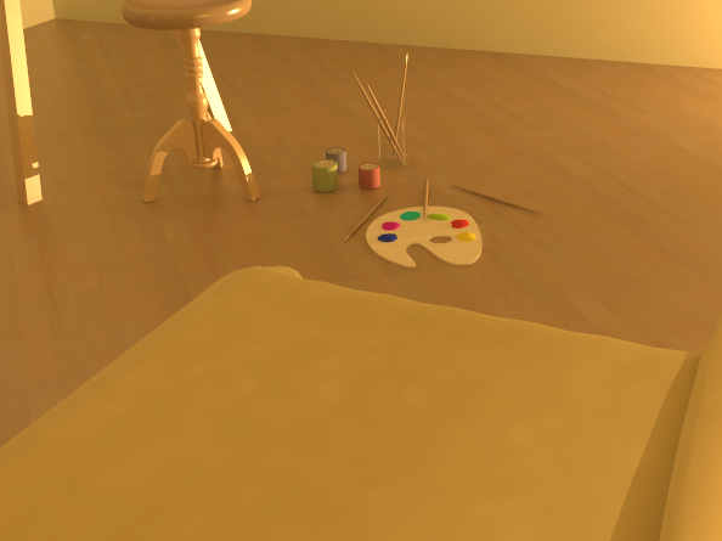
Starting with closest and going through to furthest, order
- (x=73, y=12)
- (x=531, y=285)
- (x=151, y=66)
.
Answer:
1. (x=531, y=285)
2. (x=151, y=66)
3. (x=73, y=12)

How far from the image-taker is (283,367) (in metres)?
1.37

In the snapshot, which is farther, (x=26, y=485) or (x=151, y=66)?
(x=151, y=66)

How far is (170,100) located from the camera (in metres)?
3.92

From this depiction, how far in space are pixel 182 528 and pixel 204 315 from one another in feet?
1.50

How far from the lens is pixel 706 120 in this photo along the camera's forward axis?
346 cm

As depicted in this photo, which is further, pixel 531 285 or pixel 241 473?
pixel 531 285

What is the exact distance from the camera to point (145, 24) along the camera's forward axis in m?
2.76

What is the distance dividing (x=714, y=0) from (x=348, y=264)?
204cm

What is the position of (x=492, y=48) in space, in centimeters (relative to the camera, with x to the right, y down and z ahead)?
(52, -89, 433)

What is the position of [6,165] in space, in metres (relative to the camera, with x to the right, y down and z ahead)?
(-1.12, -0.33, 3.36)

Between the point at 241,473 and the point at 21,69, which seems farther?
the point at 21,69

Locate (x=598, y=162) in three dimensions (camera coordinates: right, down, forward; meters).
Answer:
(0.69, -0.32, 3.17)

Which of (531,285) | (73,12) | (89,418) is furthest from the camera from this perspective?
(73,12)

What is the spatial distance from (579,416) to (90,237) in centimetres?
186

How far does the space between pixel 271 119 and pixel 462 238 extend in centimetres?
119

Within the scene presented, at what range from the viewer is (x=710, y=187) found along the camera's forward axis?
117 inches

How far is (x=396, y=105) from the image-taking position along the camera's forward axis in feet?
12.3

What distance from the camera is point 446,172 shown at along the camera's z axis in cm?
315

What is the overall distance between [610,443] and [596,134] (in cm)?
232

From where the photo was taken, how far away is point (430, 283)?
8.23 ft

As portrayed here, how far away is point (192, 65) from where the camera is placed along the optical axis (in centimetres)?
293

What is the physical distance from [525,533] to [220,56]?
3.65m
